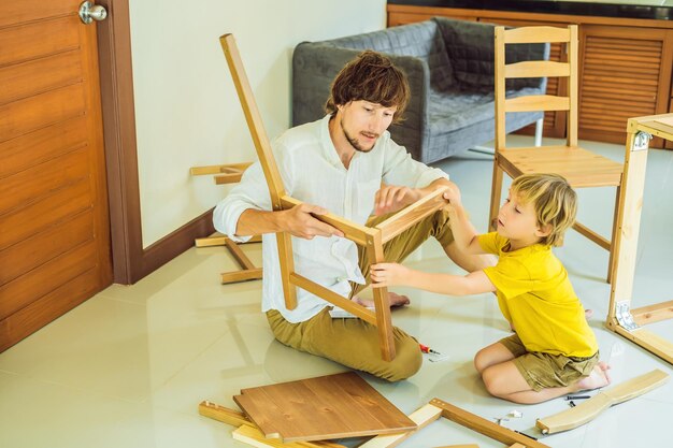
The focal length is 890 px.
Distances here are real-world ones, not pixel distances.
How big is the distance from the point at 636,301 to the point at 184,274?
167cm

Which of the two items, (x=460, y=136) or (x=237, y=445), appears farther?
(x=460, y=136)

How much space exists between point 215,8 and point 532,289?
1812 mm

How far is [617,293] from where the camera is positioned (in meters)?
2.97

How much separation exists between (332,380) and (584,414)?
708mm

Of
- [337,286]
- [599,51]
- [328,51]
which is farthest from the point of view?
[599,51]

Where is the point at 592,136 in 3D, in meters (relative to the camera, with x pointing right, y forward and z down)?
(1.53, 5.32, -0.52)

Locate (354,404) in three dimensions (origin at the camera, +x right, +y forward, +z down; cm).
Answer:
(5, 245, 50)

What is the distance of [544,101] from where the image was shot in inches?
143

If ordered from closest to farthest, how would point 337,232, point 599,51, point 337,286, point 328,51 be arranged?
point 337,232, point 337,286, point 328,51, point 599,51

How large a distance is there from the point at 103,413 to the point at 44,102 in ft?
3.24

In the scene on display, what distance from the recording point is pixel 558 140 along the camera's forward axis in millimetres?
5383

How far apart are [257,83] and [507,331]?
1.68 m

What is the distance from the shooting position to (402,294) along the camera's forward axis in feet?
10.5

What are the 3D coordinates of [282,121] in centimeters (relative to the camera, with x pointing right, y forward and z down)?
(-26, 426, -49)

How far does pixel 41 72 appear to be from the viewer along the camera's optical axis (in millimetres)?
2725

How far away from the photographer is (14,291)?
277cm

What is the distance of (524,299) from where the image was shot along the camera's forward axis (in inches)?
99.8

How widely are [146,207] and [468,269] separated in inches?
47.3

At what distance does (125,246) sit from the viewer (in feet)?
10.4

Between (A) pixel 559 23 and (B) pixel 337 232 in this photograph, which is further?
(A) pixel 559 23

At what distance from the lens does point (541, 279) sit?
8.03 feet

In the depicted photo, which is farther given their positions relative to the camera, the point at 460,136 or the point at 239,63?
the point at 460,136
